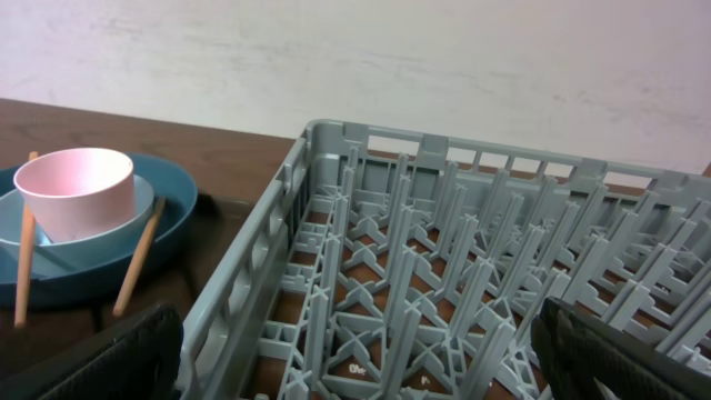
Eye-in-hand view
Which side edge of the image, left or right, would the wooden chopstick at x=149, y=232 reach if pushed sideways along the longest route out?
right
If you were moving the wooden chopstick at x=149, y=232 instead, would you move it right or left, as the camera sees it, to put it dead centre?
right
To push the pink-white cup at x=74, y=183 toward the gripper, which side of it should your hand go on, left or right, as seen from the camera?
left
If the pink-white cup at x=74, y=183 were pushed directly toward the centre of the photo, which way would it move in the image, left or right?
right
